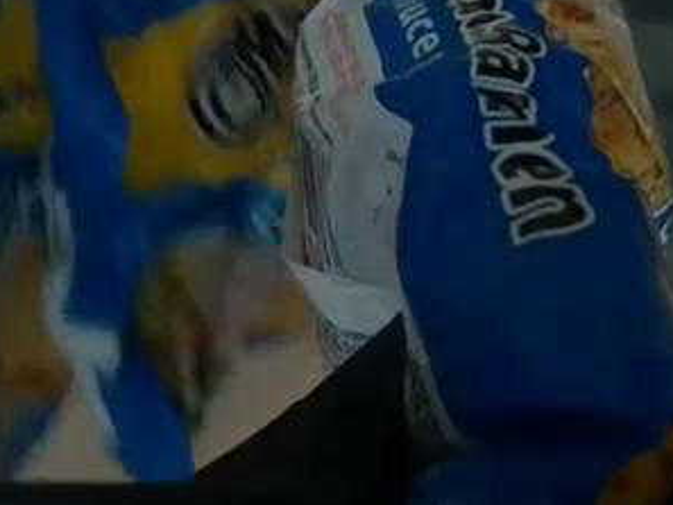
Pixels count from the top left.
The z-distance from the camera to the point at <649, 358> is 67 millimetres.
The point at <567, 48> is at a depth of 84 millimetres.
Relative to the camera, the blue-and-yellow noodle packet near <517, 218> sits at a depth of 73 millimetres.
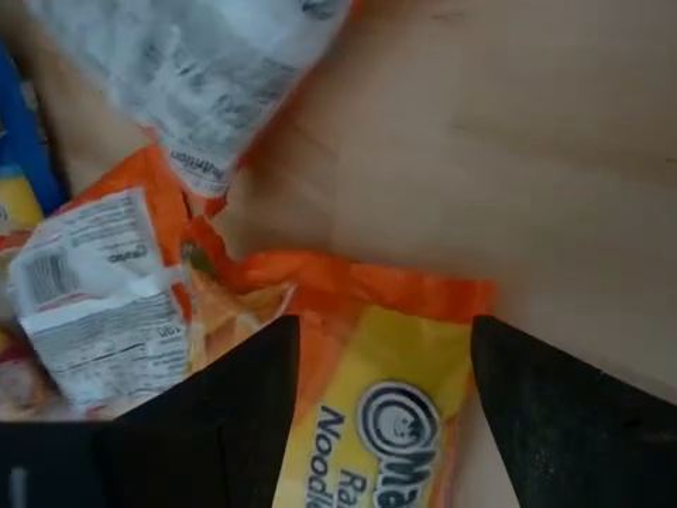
The z-distance from the camera to the orange packet near <378, 425> is 134 millimetres.
The point at <467, 218> is at a depth of 128 millimetres.
Relative to the camera, the point at <546, 89> sits at a depth of 105 millimetres.
